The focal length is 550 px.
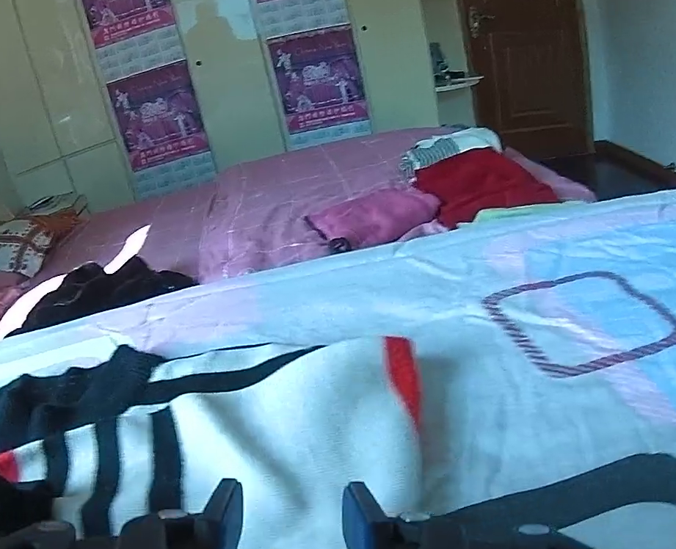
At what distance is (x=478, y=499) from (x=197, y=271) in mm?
1071

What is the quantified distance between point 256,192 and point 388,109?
1.226 metres

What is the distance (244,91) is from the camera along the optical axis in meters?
2.395

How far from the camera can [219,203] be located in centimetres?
161.1

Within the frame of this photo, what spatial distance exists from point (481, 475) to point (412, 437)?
0.124 feet

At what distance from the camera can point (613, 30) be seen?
2.766 m

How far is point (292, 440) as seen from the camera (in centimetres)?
25.4

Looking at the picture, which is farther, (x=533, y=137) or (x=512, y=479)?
(x=533, y=137)

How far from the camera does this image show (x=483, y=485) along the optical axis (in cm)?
22.9

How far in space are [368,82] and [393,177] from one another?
1216 millimetres

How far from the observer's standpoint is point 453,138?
4.932ft

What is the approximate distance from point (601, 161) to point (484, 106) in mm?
803

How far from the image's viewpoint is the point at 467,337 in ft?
1.100

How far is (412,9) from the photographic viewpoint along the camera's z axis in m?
2.358

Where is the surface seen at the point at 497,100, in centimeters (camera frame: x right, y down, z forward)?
(93.5, -104.5, 302.9)

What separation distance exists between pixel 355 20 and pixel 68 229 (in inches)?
60.65

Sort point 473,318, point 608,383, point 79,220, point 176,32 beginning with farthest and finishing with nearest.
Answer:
point 176,32 > point 79,220 > point 473,318 > point 608,383

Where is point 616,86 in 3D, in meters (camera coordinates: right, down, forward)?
(1.719, -1.217, 2.950)

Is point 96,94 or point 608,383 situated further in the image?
point 96,94

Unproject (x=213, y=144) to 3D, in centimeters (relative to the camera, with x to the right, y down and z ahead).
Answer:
(-56.7, -61.9, 246.9)

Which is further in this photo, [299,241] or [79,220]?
[79,220]

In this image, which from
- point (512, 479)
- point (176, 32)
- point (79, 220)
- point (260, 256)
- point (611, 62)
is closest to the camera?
point (512, 479)

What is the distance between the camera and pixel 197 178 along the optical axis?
2.520 metres
